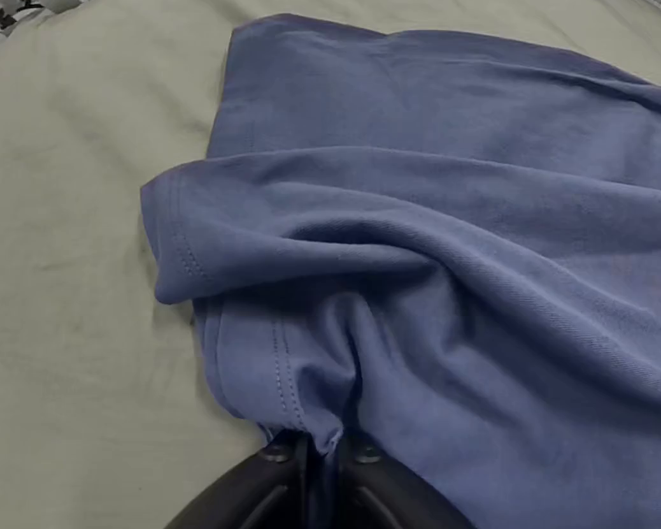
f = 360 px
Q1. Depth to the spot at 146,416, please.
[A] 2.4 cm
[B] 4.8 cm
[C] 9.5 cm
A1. C

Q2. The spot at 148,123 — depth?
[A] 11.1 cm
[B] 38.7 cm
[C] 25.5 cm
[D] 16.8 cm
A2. D

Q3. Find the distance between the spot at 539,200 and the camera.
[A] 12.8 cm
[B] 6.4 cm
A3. A

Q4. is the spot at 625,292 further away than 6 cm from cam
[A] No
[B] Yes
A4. B

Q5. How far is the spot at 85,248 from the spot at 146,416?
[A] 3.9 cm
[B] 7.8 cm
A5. B

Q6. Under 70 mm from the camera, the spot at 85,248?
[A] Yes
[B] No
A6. B

